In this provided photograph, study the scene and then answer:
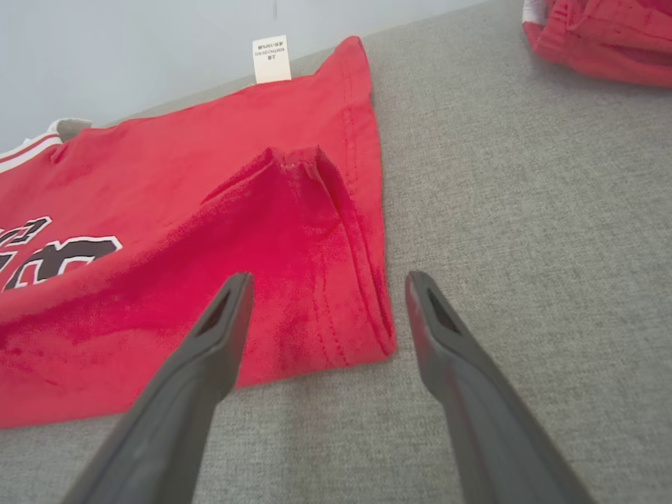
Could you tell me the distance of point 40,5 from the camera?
0.42 meters

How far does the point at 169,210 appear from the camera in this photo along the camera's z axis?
20.3cm

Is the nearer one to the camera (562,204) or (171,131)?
(562,204)

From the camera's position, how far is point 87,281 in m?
0.15

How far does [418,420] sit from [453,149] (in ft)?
0.38

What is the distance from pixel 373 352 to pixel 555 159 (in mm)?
107

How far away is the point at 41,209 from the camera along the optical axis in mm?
248

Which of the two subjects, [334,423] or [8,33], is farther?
[8,33]

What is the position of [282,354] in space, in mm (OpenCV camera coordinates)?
(-18, 35, 132)

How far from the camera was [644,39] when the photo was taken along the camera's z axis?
0.453 feet

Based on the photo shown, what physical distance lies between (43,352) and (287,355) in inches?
4.22

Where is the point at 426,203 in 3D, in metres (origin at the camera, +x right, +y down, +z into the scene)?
(0.037, -0.020, 0.157)

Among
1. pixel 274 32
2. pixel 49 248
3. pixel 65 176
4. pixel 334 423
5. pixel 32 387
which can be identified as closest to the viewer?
pixel 334 423

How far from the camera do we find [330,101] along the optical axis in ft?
0.71

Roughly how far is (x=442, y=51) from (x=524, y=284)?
6.69 inches

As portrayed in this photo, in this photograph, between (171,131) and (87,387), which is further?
(171,131)

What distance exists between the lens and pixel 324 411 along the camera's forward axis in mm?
123

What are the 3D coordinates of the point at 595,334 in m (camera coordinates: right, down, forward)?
(0.077, 0.025, 0.112)

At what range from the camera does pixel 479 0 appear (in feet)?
1.33

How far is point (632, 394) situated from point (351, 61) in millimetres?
206

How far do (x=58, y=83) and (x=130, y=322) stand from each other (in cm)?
50.7

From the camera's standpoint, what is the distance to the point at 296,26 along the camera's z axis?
436 mm

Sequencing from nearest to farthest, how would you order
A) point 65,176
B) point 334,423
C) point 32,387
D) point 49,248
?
point 334,423 → point 32,387 → point 49,248 → point 65,176
